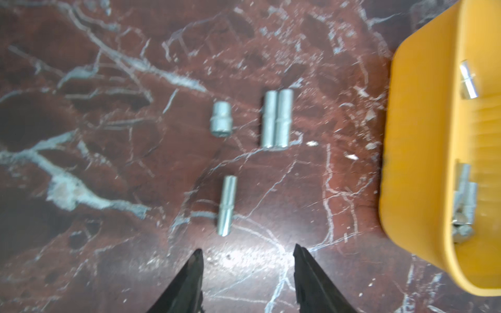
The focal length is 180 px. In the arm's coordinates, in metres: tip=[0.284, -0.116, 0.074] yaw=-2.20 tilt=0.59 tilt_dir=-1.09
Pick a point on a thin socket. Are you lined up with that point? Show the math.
Thin socket: at (227, 204)
Spot straight below the gripper: (232, 224)
Offset right in the image ≈ -0.005 m
Offset up in the image ≈ 0.015 m
Image right, in the arm's axes = (cos(yaw), sin(yaw)) = (cos(-2.20), sin(-2.20)) = (-0.589, -0.808)
Image up, in the arm's axes = (-sin(yaw), cos(yaw)) = (0.808, -0.589)
Move = offset right · image right + offset up · image up = -0.005 · (-0.589, -0.808) + 0.015 · (0.808, -0.589) = (0.015, -0.005) m
Target = tip + move = (0.284, -0.116) + (0.015, -0.005) = (0.299, -0.121) m
Length of the move = √(0.015² + (-0.005)²) = 0.016 m
Lined up (within 0.02 m)? 0.016 < 0.02, so yes
